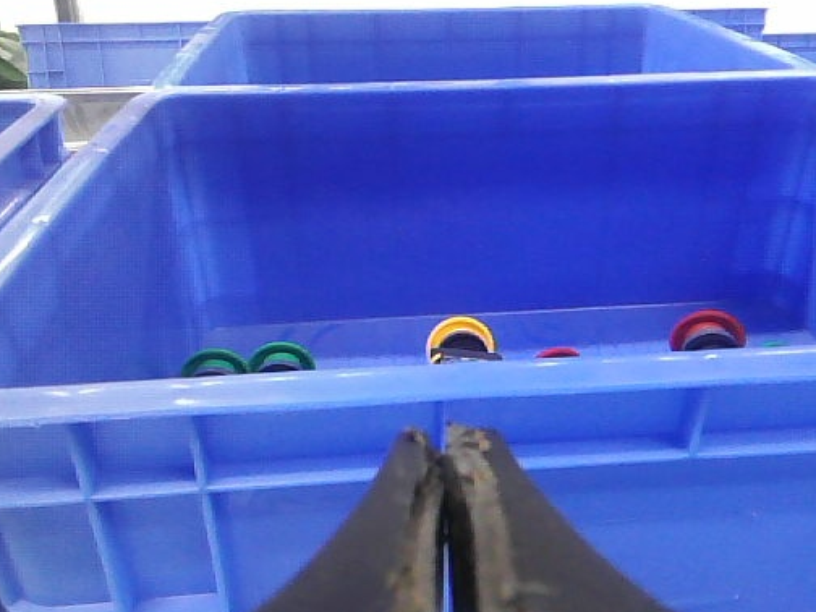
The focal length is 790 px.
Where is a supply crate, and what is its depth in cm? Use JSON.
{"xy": [248, 47], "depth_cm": 76.5}
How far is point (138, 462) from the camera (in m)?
0.205
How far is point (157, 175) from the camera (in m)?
0.444
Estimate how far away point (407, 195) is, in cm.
50.2
